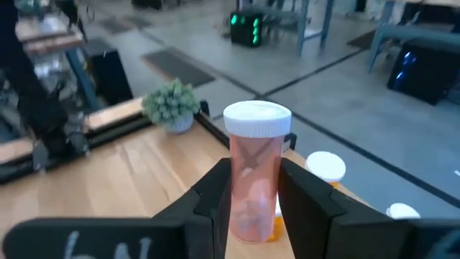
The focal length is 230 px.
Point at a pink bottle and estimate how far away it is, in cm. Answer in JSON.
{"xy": [256, 119], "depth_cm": 8.4}
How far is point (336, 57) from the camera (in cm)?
315.3
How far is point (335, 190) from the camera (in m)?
0.069
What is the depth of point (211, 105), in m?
2.322
